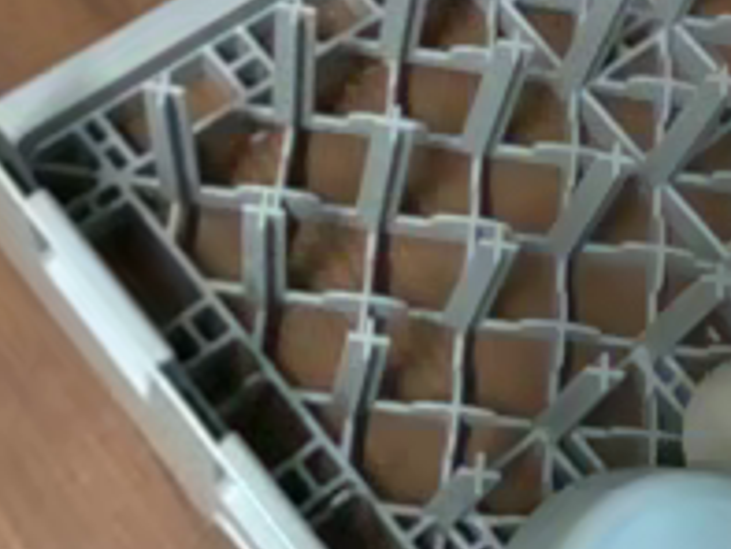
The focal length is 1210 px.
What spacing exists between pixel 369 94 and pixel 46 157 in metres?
0.13

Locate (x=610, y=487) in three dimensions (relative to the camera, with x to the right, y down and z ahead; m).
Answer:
(0.076, 0.066, 0.364)

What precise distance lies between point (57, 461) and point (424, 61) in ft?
0.70

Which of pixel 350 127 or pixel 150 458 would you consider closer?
pixel 150 458

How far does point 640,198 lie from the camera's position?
49.0cm

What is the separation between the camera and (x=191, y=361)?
0.45 meters

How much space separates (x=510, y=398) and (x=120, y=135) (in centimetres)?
18.1

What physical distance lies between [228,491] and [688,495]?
0.455 ft

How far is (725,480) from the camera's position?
36.2cm

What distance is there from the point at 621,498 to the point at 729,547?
0.117 feet

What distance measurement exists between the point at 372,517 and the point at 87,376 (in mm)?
120

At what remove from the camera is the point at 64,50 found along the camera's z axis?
51.0 cm

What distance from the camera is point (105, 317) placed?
1.219 ft

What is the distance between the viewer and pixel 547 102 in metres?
0.50

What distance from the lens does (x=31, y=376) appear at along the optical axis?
46.1cm

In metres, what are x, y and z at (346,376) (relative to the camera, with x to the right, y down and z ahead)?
(-0.006, 0.039, 0.454)

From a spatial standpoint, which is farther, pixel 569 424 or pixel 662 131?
pixel 662 131

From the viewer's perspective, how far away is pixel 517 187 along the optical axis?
0.49 meters

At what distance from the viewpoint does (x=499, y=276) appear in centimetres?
46.6

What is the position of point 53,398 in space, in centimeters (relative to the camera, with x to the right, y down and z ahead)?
(-11.4, 4.7, 45.8)
